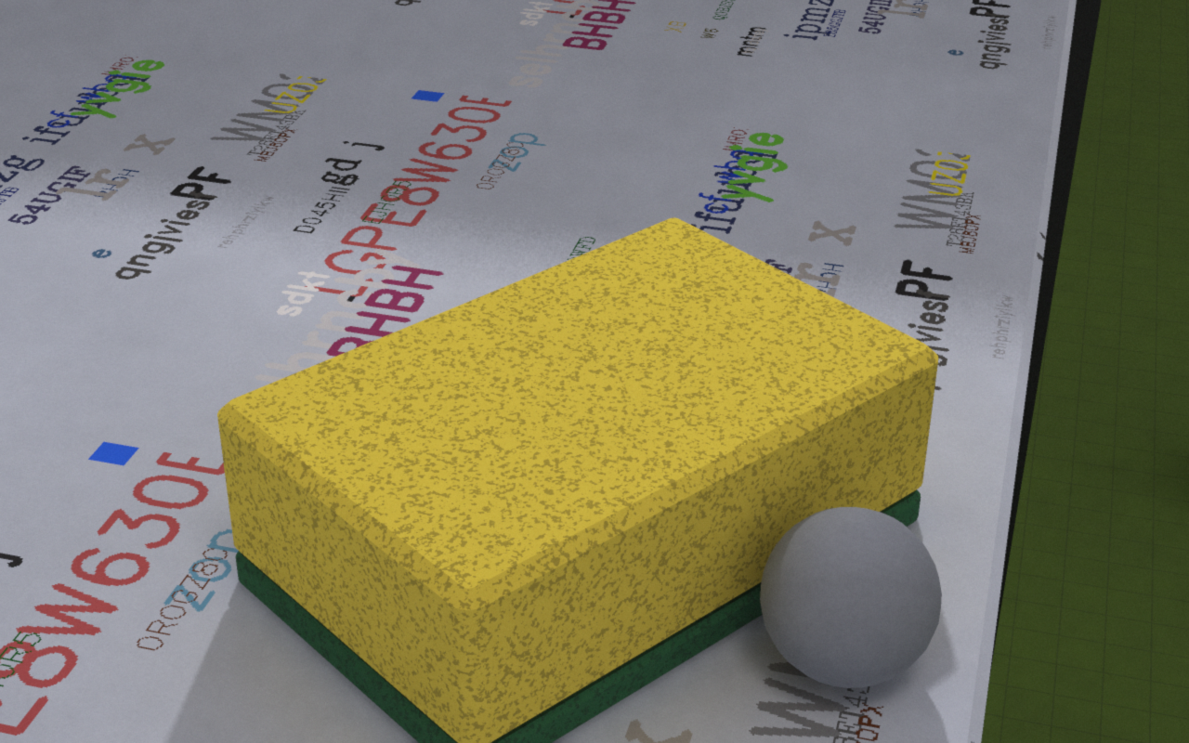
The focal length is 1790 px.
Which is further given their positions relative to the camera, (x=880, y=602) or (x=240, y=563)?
(x=240, y=563)

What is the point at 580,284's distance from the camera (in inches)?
11.84

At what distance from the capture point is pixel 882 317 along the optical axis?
14.18 inches

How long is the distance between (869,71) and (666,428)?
0.750 ft

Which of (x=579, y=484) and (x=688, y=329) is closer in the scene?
(x=579, y=484)

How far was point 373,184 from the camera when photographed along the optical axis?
0.409 m

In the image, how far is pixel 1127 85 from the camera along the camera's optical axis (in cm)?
266.1

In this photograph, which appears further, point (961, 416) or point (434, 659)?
point (961, 416)

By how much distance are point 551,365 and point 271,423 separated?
0.145 ft

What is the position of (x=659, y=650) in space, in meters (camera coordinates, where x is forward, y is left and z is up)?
(0.266, -0.010, -0.042)

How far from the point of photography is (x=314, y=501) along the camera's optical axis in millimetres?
254

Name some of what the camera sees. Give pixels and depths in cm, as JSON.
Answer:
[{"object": "ball", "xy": [851, 597], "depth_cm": 25.2}]

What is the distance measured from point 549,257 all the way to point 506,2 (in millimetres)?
152

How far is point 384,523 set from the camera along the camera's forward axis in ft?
0.802

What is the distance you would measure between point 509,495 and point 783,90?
232mm

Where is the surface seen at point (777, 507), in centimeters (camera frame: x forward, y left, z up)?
(27.0, -2.8, -2.1)

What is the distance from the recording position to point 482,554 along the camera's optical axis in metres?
0.239

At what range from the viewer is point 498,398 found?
0.889 feet
